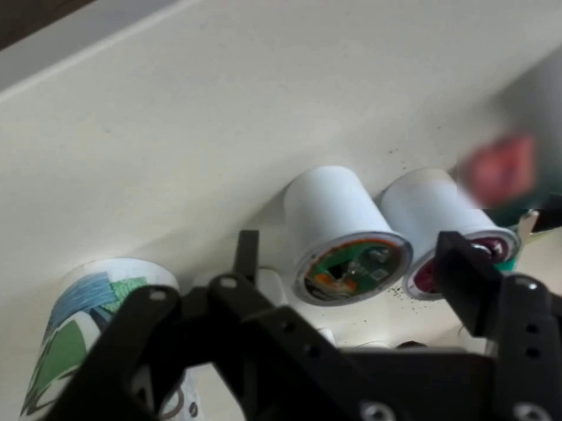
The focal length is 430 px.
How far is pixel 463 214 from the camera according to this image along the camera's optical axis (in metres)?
0.180

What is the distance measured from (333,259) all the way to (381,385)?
8.0 cm

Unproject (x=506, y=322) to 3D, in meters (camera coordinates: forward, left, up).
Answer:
(0.097, -0.050, -0.025)

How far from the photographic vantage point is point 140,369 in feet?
0.286

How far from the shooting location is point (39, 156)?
0.498 feet

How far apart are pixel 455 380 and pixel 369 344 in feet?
0.850

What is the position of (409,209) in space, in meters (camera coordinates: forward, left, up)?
(0.192, -0.057, 0.000)

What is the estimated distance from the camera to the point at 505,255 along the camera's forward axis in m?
0.185

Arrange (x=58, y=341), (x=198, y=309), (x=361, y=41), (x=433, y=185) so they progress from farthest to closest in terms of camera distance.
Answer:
1. (x=433, y=185)
2. (x=58, y=341)
3. (x=361, y=41)
4. (x=198, y=309)

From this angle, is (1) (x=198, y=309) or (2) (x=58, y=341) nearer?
(1) (x=198, y=309)

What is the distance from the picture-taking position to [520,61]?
0.169m

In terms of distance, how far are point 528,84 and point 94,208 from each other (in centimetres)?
18.5

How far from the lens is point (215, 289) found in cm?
11.8

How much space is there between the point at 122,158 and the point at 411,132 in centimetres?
11.8

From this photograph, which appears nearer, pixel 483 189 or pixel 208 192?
pixel 208 192

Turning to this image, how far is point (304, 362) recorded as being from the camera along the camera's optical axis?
3.28 inches

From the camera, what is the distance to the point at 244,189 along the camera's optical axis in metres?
0.185

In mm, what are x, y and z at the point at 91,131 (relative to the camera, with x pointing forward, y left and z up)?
(149, 67, 28)

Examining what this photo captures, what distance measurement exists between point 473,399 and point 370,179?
126 millimetres

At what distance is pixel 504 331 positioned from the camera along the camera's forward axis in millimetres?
94

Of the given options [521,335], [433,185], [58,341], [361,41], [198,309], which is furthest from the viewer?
[433,185]

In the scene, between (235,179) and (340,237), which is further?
(235,179)

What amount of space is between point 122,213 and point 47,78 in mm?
64
